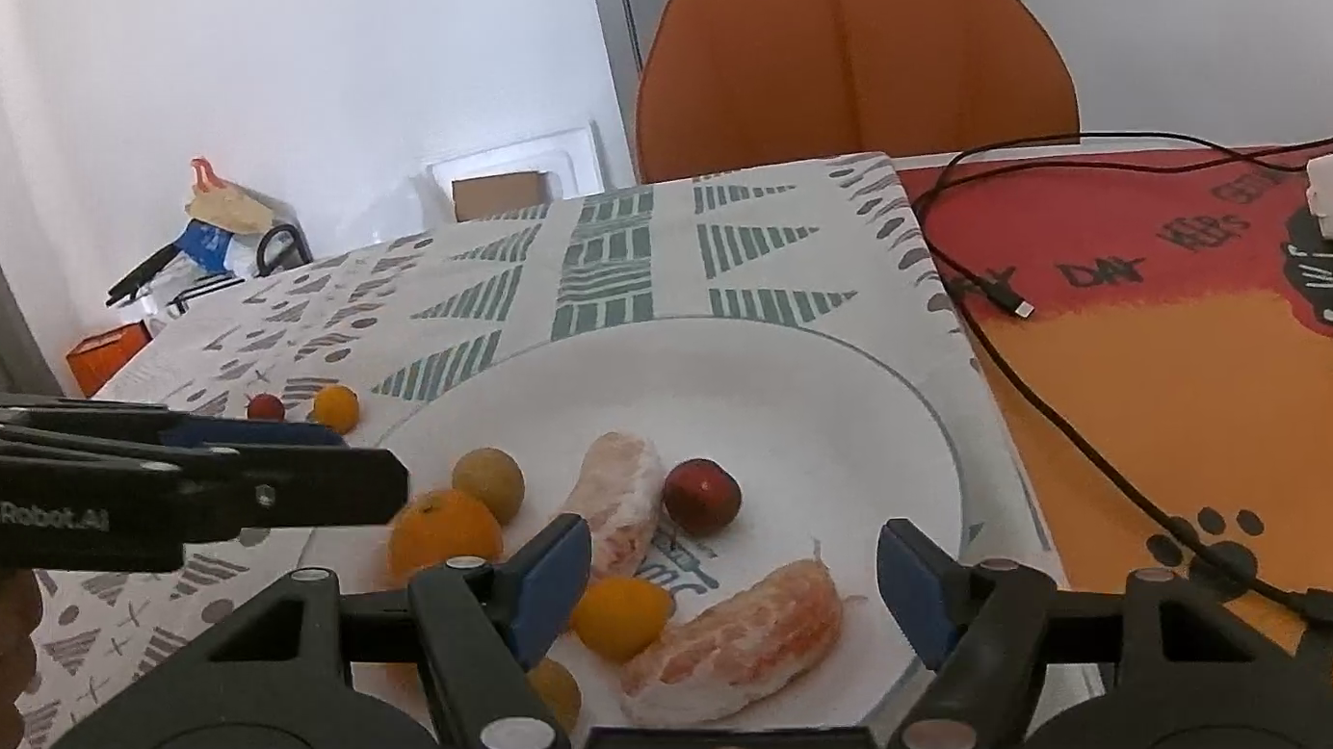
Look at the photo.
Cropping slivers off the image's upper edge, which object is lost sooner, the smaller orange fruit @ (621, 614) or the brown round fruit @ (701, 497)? the brown round fruit
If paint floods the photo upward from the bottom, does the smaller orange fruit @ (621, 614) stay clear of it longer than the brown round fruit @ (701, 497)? no
